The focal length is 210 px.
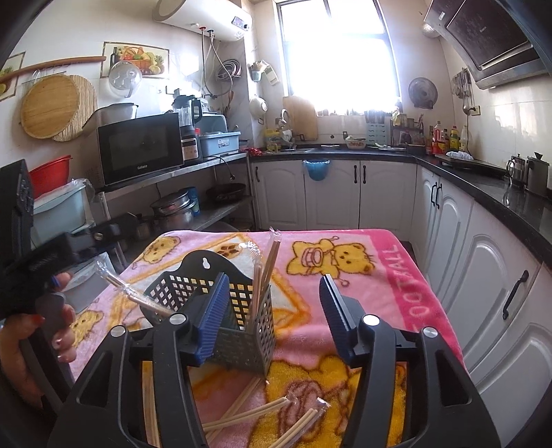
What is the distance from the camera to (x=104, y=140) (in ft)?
1.97

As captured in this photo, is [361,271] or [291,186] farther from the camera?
[291,186]

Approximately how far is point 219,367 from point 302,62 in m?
2.40

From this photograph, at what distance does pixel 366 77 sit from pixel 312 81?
552mm

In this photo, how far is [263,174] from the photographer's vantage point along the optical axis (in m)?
1.64

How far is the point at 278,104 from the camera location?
1.85m

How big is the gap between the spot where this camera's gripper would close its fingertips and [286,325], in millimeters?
239

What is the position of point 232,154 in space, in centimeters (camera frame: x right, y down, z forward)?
(-31.5, -54.4, 150.3)

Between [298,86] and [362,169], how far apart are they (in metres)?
1.20

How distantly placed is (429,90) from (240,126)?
5.907 ft

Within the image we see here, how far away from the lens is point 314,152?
1.46 metres

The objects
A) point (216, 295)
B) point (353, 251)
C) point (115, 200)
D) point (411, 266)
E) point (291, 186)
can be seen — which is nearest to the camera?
point (216, 295)

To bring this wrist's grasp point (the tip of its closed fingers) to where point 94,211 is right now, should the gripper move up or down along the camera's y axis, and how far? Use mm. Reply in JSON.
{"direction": "up", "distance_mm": 103}

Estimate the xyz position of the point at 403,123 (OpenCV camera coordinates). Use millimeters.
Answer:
(1104, -881, 1402)

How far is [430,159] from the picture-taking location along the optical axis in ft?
3.35

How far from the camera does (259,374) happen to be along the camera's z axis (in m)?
0.24

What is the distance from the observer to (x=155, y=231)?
1092 mm

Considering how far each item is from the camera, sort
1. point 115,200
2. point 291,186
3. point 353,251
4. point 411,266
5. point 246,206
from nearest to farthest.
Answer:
point 411,266
point 353,251
point 115,200
point 291,186
point 246,206

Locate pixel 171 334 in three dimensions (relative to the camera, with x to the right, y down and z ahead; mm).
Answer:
(-39, 41, 67)

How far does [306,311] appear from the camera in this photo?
0.35m

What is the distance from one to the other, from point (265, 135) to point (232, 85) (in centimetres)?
61.5

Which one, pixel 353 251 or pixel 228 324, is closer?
pixel 228 324

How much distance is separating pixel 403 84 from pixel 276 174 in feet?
4.81

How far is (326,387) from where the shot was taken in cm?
21.3

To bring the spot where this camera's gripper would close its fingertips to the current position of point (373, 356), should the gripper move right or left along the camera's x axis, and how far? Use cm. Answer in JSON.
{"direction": "right", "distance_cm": 3.3}

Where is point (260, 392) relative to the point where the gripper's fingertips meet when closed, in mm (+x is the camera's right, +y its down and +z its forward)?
(-19, 183, 88)

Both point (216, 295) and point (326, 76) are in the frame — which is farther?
point (326, 76)
